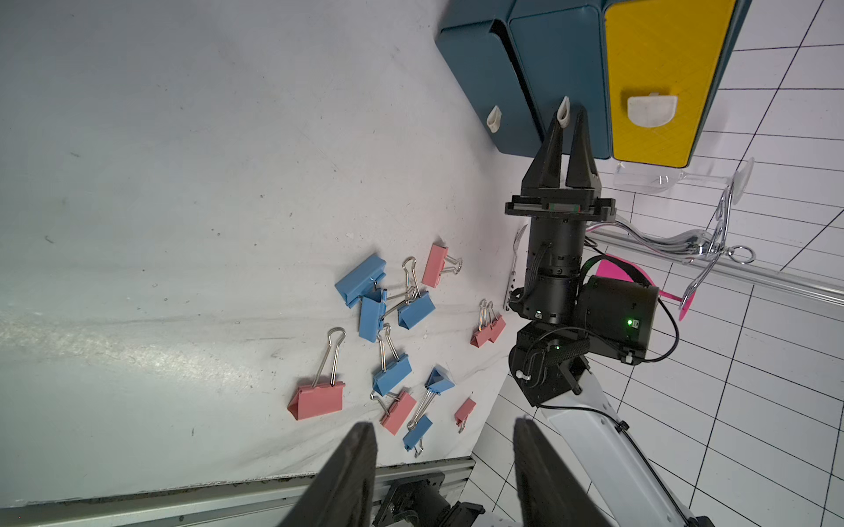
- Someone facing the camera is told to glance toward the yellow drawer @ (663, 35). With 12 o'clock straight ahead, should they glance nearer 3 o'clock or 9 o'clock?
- 9 o'clock
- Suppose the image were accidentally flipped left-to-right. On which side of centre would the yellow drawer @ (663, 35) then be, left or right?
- Left
